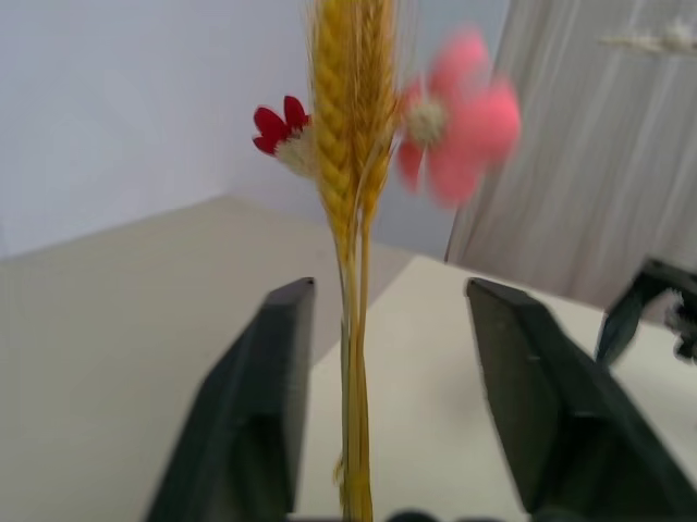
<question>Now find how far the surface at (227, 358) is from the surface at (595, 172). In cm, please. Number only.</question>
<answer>117.0</answer>
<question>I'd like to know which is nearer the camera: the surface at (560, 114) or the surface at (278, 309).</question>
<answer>surface at (278, 309)</answer>
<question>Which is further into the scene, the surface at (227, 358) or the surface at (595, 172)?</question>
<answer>surface at (595, 172)</answer>
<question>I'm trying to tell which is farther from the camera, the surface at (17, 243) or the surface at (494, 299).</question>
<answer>surface at (17, 243)</answer>
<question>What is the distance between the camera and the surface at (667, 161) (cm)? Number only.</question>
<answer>95.5</answer>
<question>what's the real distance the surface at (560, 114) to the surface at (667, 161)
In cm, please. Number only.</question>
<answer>25.4</answer>
